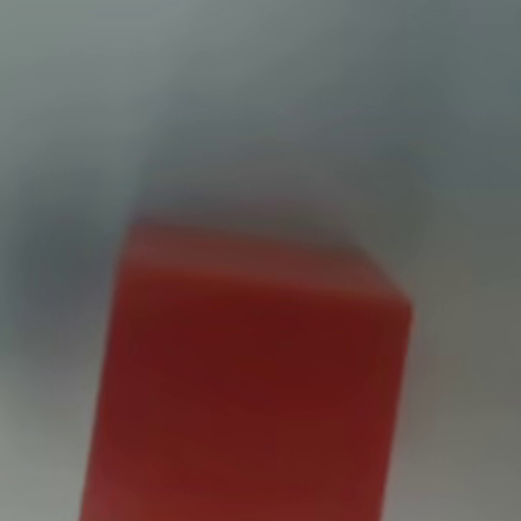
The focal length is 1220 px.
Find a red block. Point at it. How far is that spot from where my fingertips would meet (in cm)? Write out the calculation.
Where the fingertips would meet: at (191, 513), depth ~ 12.0 cm
Red block: at (254, 369), depth ~ 15.7 cm
Forward = object depth - fingertip depth = 15.7 - 12.0 = 3.7 cm
Right of the fingertips ~ 1.0 cm
Down from the fingertips ~ -0.9 cm
Straight-line distance = sqrt(forward**2 + right**2 + down**2) = sqrt(3.7**2 + 1.0**2 + (-0.9)**2) = 3.9 cm
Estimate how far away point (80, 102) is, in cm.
20.1
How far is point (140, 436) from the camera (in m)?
0.16
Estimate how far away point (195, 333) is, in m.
0.16
